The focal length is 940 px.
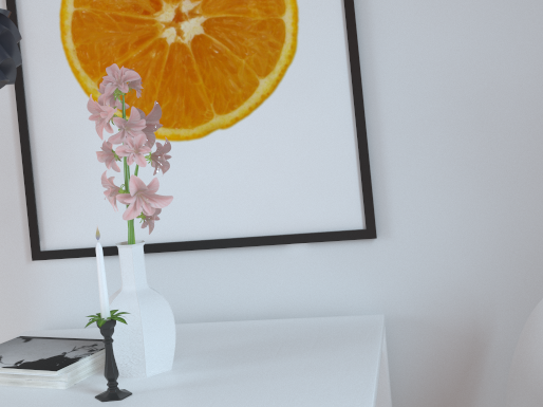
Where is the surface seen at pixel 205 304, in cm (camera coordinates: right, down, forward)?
(-15, 23, 215)

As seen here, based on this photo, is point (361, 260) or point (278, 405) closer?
point (278, 405)

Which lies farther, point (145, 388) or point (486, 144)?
point (486, 144)

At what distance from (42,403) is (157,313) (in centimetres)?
26

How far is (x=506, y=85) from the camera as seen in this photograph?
6.55ft

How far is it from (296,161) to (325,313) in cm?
34

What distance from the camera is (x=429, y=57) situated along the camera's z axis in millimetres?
2012

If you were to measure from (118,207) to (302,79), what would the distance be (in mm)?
514

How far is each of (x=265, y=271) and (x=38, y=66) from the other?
27.8 inches

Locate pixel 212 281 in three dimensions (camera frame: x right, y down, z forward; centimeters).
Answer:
(-13, 18, 214)

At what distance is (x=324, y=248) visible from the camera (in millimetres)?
2096

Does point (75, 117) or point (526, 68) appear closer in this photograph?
point (526, 68)

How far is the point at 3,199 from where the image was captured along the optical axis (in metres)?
2.19

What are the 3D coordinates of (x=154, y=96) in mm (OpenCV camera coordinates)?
(-265, -241, 2101)

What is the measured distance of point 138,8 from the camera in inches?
81.9

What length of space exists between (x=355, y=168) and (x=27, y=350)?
0.78 meters

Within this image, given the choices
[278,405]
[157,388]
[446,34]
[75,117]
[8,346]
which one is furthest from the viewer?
[75,117]

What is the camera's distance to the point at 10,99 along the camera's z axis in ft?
7.10

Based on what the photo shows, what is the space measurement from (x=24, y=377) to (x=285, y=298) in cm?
64

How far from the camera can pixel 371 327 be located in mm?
1959

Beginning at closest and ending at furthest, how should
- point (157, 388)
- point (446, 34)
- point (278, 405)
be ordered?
point (278, 405) < point (157, 388) < point (446, 34)

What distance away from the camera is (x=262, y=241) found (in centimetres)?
210

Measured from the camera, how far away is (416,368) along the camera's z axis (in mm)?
2098
